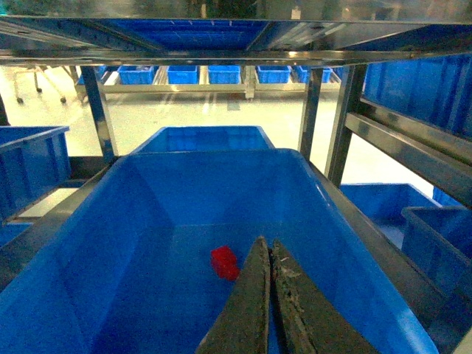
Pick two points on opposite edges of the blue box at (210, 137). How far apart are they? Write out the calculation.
Actual size ~ 33.0 cm
Opposite edges: (147, 140), (266, 136)
Size in pixels = sqrt((266 - 147)**2 + (140 - 136)**2) = 119 px
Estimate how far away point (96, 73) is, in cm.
86.3
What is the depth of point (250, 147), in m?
0.992
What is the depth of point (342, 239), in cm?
32.1
